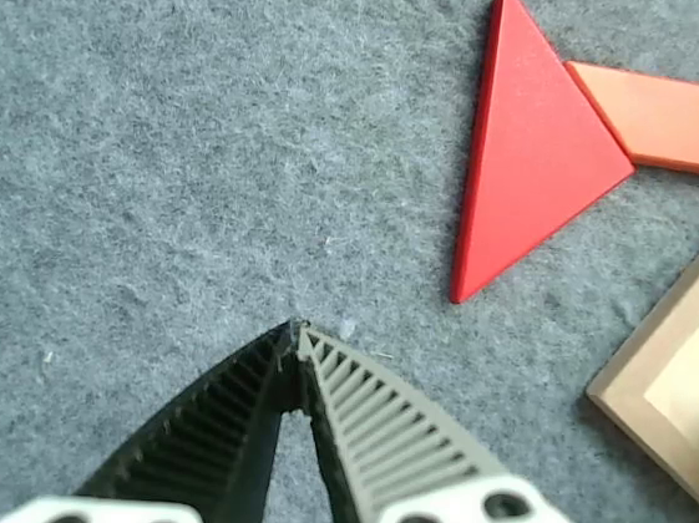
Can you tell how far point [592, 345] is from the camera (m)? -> 0.173
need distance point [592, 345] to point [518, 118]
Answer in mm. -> 71
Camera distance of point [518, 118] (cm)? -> 16.5
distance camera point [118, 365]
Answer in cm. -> 15.5
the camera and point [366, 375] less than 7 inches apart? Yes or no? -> yes
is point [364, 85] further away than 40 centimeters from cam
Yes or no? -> no
